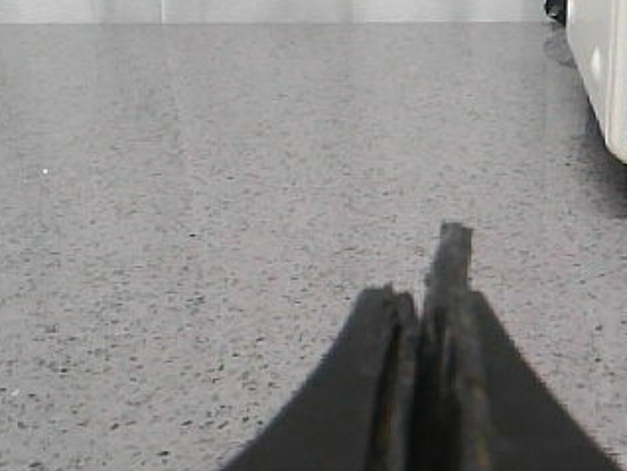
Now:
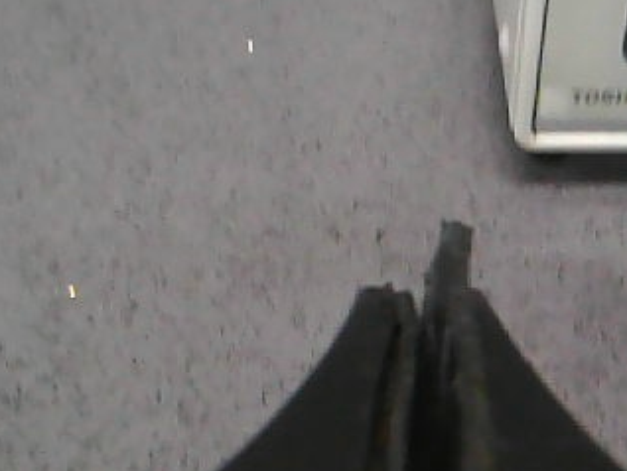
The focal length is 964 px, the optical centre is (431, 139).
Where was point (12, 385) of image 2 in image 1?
[61, 357]
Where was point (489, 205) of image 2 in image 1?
[587, 233]
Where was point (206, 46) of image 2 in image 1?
[289, 129]
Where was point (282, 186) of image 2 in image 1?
[363, 218]
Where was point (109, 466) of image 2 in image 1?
[159, 422]
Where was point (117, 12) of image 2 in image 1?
[205, 110]
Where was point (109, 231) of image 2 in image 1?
[180, 247]
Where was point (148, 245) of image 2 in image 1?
[220, 257]
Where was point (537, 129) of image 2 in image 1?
out of view
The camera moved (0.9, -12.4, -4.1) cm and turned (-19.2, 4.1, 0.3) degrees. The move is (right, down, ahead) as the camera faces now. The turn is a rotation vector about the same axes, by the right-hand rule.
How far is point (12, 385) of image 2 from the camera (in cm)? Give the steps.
Same point in image 1: (61, 357)
Lens distortion: small
Corrected for the turn = (61, 357) rotated by (19.2, -4.1, -0.3) degrees = (-13, 33)
Shift in y = 33 − 385 = -352 px
Pixels from centre = 33 − 139 = -106 px
Depth = (focal length × move down − pixels from centre × move ahead) ÷ shift = (964 × (-12.4) − (-106) × (-4.1)) ÷ (-352) = (-11953.6 − 434.6) ÷ (-352) = -12388.2 ÷ (-352) = 35.2 cm
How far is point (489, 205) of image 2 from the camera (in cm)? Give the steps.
Same point in image 1: (587, 233)
Lens distortion: small
Corrected for the turn = (587, 233) rotated by (19.2, -4.1, -0.3) degrees = (519, -95)
Shift in y = -95 − 205 = -300 px
Pixels from centre = -95 − 139 = -234 px
Depth = (focal length × move down − pixels from centre × move ahead) ÷ shift = (964 × (-12.4) − (-234) × (-4.1)) ÷ (-300) = (-11953.6 − 959.4) ÷ (-300) = -12913 ÷ (-300) = 43.0 cm
